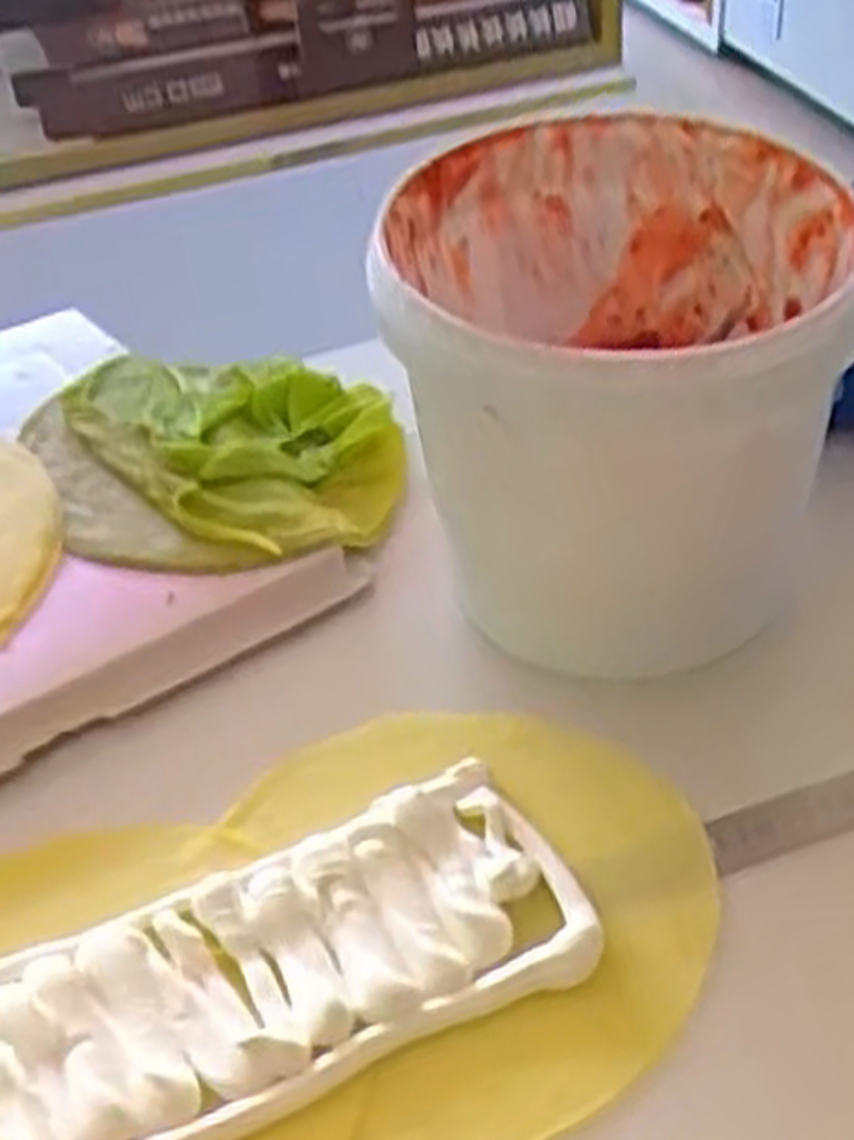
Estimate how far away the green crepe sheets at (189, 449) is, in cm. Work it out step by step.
Edge pixels: (18, 440), (407, 457)
Real span ~ 20.2 cm
Span in pixels = sqrt((407 - 18)**2 + (457 - 440)**2) = 389 px
Focal length ~ 1400 px
Depth = focal length * real span / span in pixels = 1400 * 20.2 / 389 = 72.7 cm
